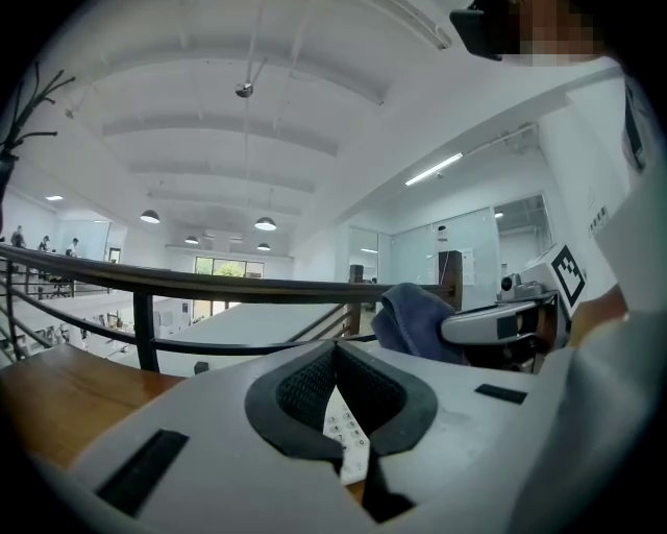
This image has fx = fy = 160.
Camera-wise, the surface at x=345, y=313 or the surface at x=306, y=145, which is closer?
The surface at x=345, y=313

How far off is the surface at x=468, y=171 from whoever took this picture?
2.61 meters

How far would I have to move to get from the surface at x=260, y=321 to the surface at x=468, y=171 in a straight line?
5.01 meters

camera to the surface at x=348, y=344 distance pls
0.10 meters

